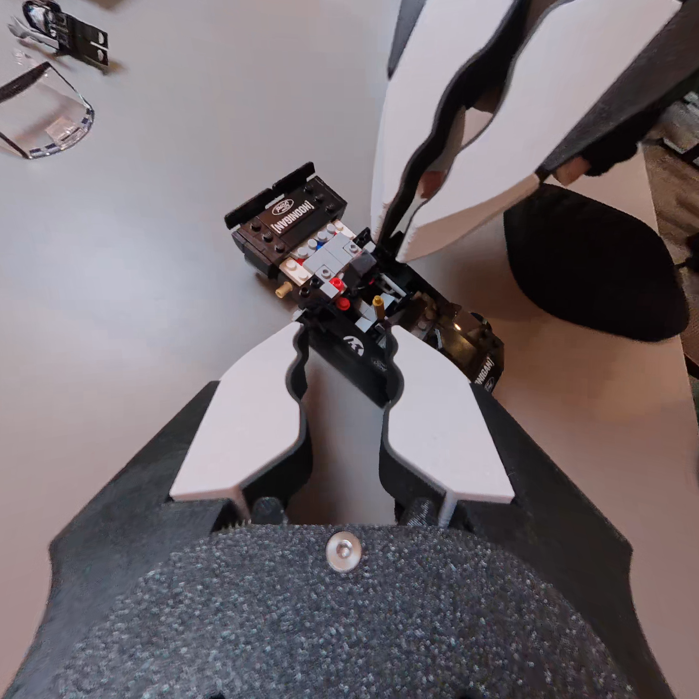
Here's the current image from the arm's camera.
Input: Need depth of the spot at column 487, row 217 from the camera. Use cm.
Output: 10.4 cm
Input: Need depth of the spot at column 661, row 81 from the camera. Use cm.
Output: 7.4 cm
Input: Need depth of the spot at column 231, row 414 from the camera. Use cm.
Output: 8.0 cm
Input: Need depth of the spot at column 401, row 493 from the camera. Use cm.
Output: 7.3 cm
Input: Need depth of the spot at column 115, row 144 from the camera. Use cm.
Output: 16.6 cm
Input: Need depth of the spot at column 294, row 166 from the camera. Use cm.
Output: 20.0 cm
